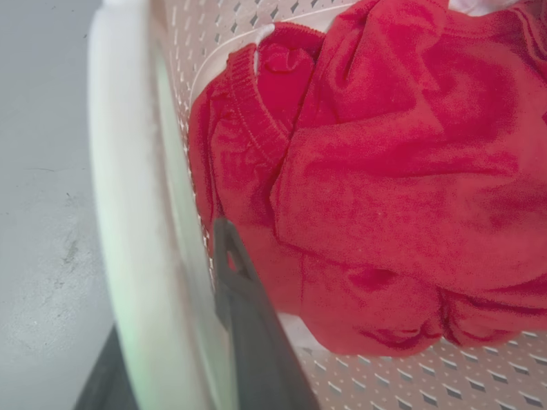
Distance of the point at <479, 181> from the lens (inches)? That's 8.7 inches.
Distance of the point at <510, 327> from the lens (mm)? The point at <510, 327> sits about 221 millimeters away.
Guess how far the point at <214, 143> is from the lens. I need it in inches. Roughly 8.2 inches.
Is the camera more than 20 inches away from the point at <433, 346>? no
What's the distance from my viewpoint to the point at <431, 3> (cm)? Looks like 24.1 centimeters.
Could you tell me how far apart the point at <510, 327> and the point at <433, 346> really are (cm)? Straight line: 4.4 centimeters.
